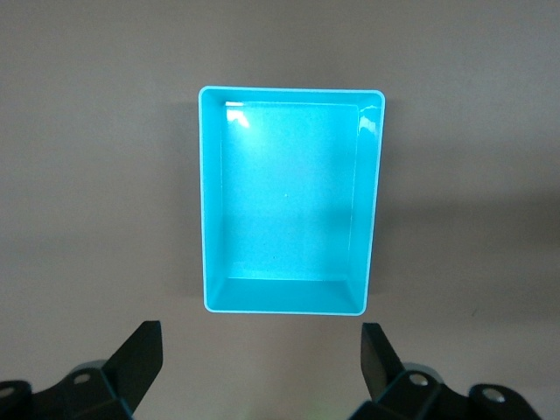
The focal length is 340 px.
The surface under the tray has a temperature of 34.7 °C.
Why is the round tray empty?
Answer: The tray is actually rectangular, not round, and the photo doesn't show why it's empty.
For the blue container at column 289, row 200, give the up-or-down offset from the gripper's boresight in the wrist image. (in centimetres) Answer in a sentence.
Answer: In the tool frame, the up-or-down offset from the tool line to the blue container at column 289, row 200 is 4.8 centimetres up.
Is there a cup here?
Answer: No, there is no cup in view.
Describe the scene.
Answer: A bright blue rectangular tray with nothing in it sits on a plain greyish surface. Two black gripper fingers reach in from the bottom corners, and soft shadows fall on both sides of the tray.
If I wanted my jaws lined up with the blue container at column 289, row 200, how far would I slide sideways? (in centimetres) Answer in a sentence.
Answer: To be in line with the blue container at column 289, row 200, the fingertips should slide 2.0 centimetres right.
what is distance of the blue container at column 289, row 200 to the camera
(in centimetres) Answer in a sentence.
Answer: From where the picture was taken, the blue container at column 289, row 200 is about 56.9 centimetres away.
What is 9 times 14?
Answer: It's 126.
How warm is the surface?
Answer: The surface is at 34.7 °C.
